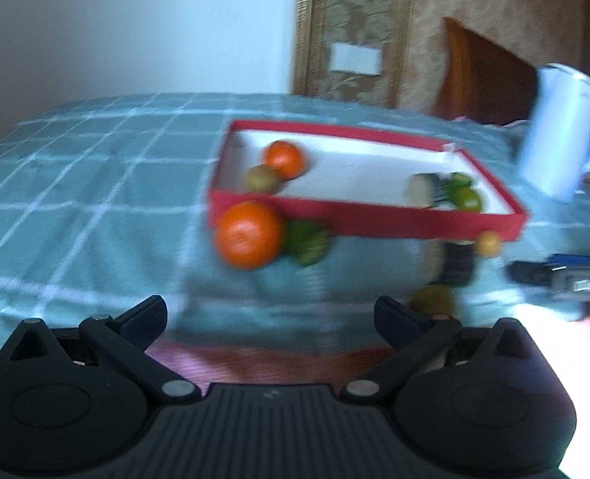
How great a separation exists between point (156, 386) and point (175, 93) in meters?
0.69

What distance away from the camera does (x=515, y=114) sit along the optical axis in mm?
1194

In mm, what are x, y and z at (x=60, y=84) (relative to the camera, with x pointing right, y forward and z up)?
(-675, 638, 444)

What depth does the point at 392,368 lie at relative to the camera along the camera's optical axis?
0.07 meters

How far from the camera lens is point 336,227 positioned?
9.51 inches

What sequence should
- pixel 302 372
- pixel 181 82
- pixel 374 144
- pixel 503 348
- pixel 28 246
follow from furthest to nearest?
1. pixel 181 82
2. pixel 374 144
3. pixel 28 246
4. pixel 302 372
5. pixel 503 348

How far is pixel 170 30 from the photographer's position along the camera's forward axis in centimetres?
68.6

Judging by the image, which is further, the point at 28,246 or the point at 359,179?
the point at 359,179

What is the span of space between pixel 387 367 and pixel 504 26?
173.8 cm

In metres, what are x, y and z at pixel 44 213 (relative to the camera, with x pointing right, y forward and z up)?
(-0.231, 0.223, 0.021)

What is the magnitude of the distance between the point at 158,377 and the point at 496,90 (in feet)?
5.07

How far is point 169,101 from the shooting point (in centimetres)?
54.7

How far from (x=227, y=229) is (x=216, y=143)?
0.764 feet

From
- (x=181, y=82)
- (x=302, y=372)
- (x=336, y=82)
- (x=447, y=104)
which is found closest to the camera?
(x=302, y=372)

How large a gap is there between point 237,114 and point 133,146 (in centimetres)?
20.7

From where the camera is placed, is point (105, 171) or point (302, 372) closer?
point (302, 372)

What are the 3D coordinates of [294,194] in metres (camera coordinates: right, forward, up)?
(0.000, 0.292, 0.042)

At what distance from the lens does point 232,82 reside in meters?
0.84

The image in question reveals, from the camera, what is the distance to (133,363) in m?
0.07

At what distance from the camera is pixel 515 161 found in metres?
0.49

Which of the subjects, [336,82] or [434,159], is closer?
[434,159]

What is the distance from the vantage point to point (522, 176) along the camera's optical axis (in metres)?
0.46

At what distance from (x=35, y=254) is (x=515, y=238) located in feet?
1.45
